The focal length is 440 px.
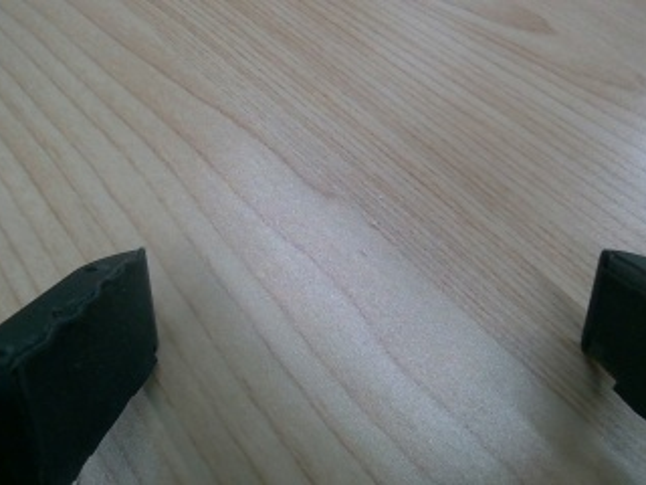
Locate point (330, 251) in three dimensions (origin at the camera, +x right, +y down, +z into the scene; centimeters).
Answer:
(0.2, 0.2, 10.6)

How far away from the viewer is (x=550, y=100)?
0.126 meters

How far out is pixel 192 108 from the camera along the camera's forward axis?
12.7 cm

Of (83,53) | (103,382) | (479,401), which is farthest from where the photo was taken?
(83,53)

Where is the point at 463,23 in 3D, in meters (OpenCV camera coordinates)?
(0.045, -0.071, 0.140)

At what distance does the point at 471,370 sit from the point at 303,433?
0.124 ft

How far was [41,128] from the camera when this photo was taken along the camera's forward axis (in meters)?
0.125

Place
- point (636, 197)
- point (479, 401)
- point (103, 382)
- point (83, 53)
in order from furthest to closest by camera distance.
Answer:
1. point (83, 53)
2. point (636, 197)
3. point (479, 401)
4. point (103, 382)

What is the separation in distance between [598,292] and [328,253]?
57 mm

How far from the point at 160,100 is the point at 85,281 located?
75mm

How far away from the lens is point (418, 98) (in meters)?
0.127

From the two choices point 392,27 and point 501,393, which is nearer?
point 501,393

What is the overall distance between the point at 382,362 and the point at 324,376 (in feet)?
0.042

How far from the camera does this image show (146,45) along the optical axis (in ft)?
0.455

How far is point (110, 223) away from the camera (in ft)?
0.364

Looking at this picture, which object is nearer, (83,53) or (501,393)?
(501,393)

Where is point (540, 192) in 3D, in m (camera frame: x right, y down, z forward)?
(0.056, -0.013, 0.113)

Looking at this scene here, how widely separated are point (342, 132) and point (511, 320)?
6.6cm

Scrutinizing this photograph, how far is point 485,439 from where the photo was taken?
0.287ft

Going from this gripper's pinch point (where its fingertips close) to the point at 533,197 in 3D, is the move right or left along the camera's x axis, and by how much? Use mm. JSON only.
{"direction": "right", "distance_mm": 44}

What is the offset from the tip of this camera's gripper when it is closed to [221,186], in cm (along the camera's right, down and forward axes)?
(-3.7, -2.1, 0.3)

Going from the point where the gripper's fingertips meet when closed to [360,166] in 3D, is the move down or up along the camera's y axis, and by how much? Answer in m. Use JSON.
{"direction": "up", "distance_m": 0.027}

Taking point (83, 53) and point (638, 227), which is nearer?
point (638, 227)

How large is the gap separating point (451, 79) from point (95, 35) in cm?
11.3

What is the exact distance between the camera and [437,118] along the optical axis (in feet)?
0.406

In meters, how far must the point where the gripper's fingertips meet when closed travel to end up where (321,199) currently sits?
0.021

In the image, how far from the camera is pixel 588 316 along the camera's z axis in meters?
0.084
